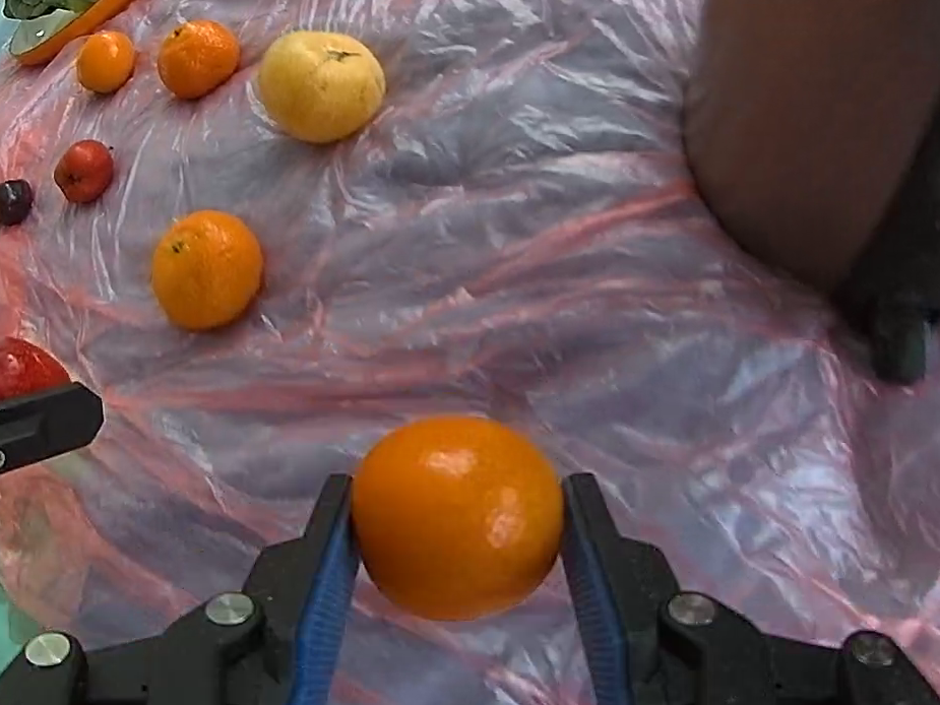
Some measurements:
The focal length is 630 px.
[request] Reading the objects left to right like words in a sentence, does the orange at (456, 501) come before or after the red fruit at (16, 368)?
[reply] after
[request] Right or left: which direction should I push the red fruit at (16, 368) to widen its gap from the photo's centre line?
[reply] left
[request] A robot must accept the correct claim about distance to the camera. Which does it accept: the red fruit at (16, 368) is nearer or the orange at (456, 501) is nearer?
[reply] the orange is nearer
